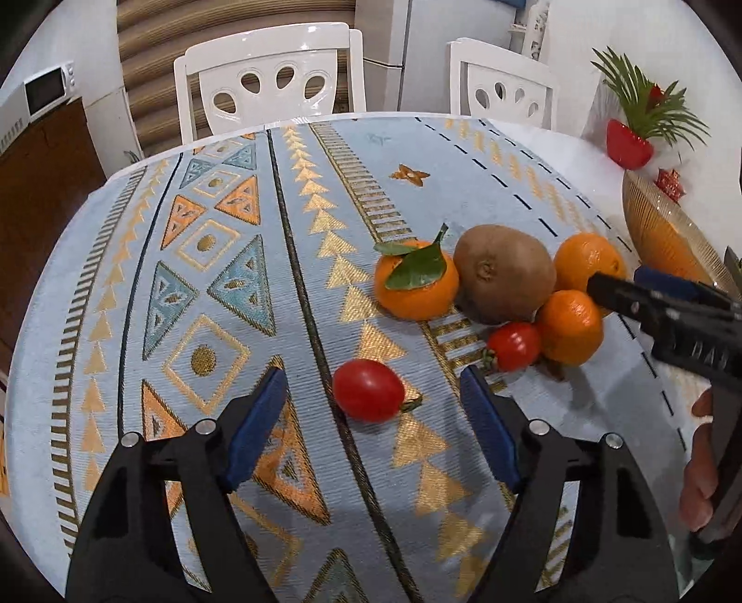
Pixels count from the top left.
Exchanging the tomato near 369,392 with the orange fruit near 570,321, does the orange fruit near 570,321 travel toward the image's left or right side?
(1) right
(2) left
2

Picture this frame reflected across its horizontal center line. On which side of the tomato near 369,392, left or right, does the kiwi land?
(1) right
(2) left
1

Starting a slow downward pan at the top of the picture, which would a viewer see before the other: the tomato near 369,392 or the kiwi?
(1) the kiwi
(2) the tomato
1

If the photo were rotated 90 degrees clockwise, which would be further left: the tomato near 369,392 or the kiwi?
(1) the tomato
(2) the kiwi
1

